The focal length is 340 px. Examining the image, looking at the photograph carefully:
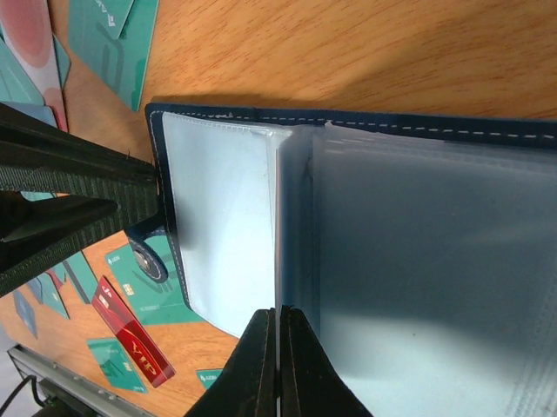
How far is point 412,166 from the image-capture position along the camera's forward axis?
0.086m

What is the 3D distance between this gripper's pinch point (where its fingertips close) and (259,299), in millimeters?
40

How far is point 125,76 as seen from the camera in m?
0.142

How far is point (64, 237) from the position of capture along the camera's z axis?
0.419ft

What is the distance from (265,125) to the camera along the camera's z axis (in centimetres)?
10.6

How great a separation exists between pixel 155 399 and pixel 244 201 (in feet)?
0.767

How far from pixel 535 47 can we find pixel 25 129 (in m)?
0.152

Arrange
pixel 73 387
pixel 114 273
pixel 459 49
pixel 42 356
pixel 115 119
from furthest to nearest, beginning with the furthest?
pixel 42 356, pixel 73 387, pixel 114 273, pixel 115 119, pixel 459 49

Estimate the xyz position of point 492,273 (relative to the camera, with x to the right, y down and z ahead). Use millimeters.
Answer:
(54, 17, 84)

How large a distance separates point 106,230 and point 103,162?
0.027m

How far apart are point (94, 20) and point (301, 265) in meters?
0.131

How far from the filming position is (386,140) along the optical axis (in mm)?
88

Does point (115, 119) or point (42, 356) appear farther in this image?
point (42, 356)

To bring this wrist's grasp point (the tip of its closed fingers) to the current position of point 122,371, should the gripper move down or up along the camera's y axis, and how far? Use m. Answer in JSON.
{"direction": "down", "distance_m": 0.111}

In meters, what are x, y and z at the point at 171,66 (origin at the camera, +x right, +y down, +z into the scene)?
(-0.038, -0.051, 0.125)

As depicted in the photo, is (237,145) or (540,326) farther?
(237,145)

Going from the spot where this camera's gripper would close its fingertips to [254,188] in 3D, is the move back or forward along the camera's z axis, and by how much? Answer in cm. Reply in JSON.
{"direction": "forward", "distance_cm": 2.3}

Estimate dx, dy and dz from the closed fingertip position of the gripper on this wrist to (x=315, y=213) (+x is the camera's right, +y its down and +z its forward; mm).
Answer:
(12, -32, 12)

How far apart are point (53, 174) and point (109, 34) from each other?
65mm

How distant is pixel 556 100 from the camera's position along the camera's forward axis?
0.067 metres

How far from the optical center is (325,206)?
0.104 meters

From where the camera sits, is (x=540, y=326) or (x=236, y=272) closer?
(x=540, y=326)

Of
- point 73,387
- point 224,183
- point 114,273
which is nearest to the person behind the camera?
point 224,183

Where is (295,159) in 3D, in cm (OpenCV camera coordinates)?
(0.6, -1.4, 10.3)

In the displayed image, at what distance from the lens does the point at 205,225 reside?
5.53 inches

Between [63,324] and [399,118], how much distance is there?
40.4cm

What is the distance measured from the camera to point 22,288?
1.347 feet
